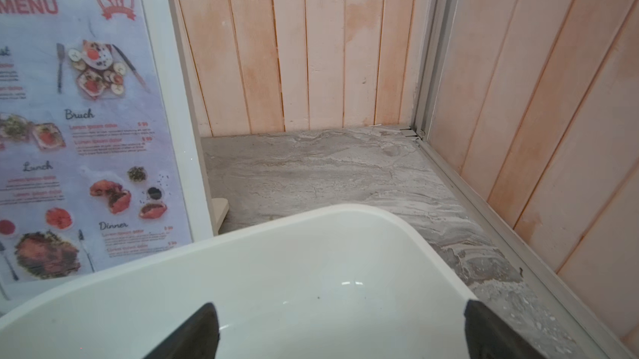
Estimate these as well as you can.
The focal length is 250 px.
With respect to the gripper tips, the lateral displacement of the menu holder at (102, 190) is 7.2 in to the left.
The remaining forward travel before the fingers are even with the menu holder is 3.9 in.
